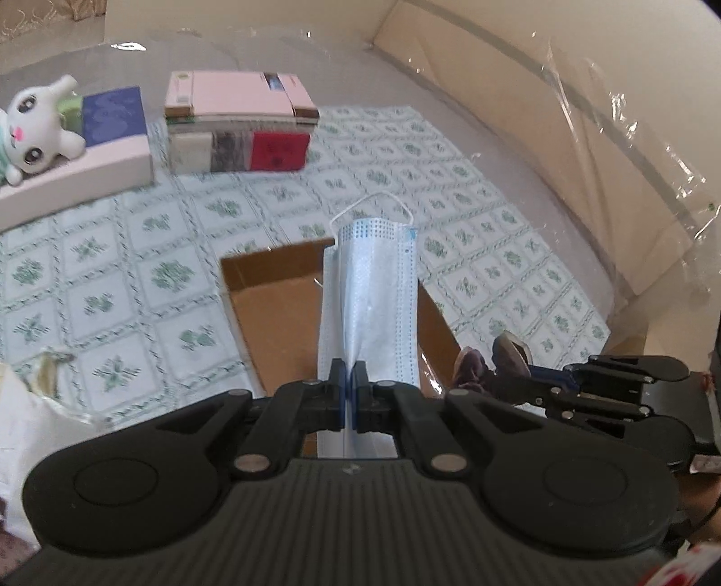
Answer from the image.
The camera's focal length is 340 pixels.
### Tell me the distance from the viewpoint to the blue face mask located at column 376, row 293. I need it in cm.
roughly 15.9 centimeters

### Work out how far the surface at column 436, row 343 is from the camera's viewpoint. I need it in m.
roughly 0.381 meters

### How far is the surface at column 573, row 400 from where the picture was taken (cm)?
roughly 15.4 centimeters

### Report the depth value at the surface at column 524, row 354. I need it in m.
roughly 0.211 meters

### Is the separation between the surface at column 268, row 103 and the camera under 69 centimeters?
yes

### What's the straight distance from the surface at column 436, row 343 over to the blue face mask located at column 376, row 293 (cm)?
roughly 24.7 centimeters

